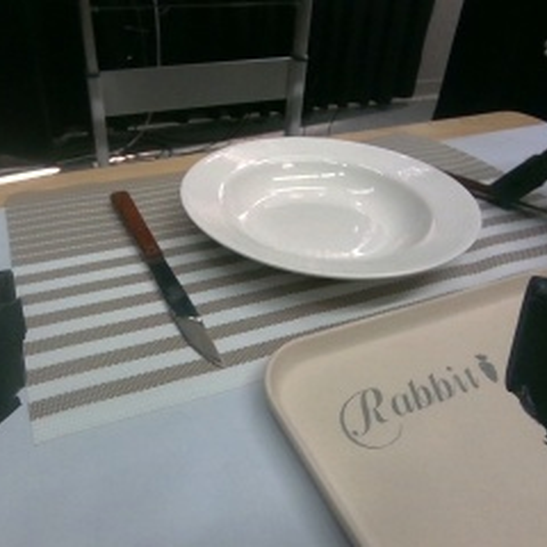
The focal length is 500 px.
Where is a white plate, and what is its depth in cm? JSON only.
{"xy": [331, 208], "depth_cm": 40.1}
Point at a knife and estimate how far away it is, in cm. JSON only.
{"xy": [183, 313], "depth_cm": 30.1}
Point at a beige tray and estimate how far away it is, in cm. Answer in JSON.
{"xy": [438, 472], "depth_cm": 21.7}
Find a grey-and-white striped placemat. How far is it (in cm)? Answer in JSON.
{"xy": [112, 365], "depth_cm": 26.9}
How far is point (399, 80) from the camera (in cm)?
265.7
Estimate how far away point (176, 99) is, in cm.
178.3
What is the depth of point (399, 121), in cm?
249.2
